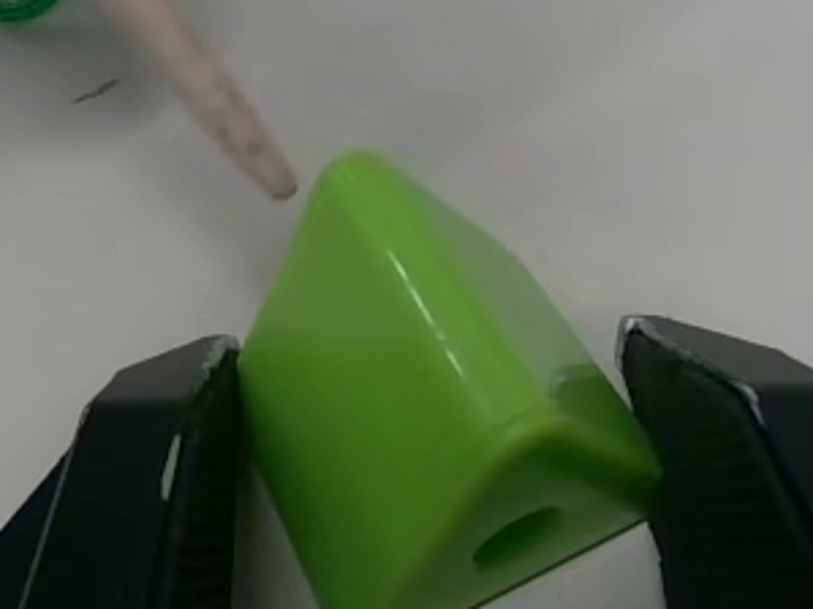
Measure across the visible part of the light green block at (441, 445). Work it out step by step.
Real size ≈ 3.7 cm
Edge pixels: (310, 193), (515, 586)
Apparent size = √((515 - 310)² + (586 - 193)²) = 443 px
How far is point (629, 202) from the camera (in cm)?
10.9
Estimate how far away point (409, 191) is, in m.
0.09
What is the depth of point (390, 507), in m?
0.08
